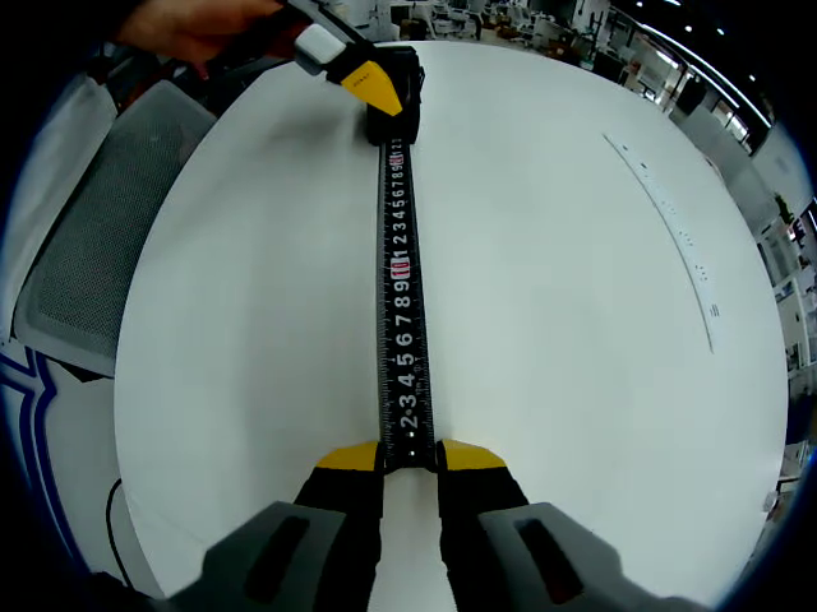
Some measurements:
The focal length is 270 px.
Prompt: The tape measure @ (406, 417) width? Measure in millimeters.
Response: ~22 mm.

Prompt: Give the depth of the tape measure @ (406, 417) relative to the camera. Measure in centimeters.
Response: ~11.4 cm.

